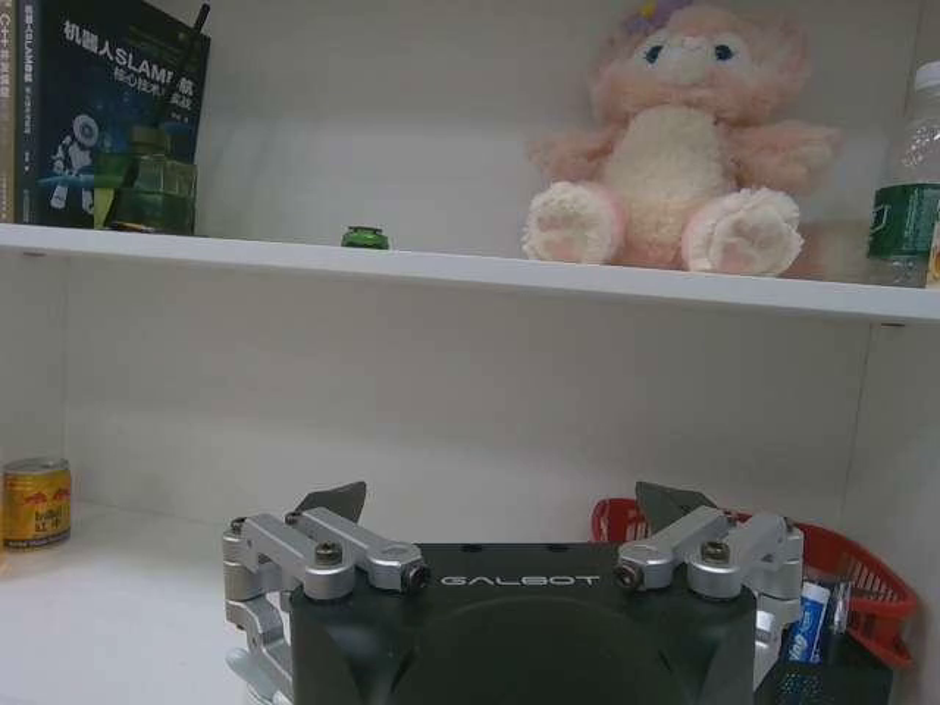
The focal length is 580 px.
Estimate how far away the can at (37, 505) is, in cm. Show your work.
True span ≈ 9.7 cm
Edge pixels: (37, 458), (37, 548)
Span in pixels = 548 - 458 = 90 px
Distance = focal length × true span / span in pixels = 580 × 9.7 / 90 = 62.5 cm
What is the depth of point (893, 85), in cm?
55.2
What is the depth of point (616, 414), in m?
0.63
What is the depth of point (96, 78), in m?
0.58
